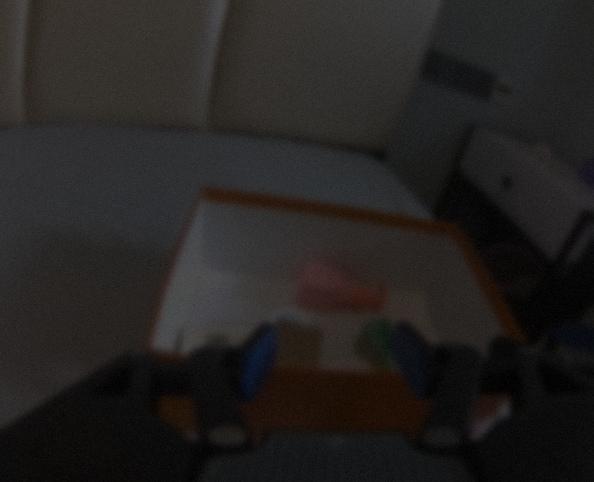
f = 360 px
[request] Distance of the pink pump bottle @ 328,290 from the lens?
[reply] about 40.3 centimeters
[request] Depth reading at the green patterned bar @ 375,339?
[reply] about 34.2 centimeters
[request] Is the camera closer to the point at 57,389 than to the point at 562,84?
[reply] yes
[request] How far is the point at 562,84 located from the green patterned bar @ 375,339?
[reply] about 122.5 centimeters
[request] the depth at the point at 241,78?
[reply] about 73.4 centimeters
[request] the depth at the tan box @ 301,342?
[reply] about 30.5 centimeters
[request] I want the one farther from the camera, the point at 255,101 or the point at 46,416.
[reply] the point at 255,101
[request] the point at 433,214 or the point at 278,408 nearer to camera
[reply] the point at 278,408
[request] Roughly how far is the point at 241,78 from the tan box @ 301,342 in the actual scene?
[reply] about 62.8 centimeters
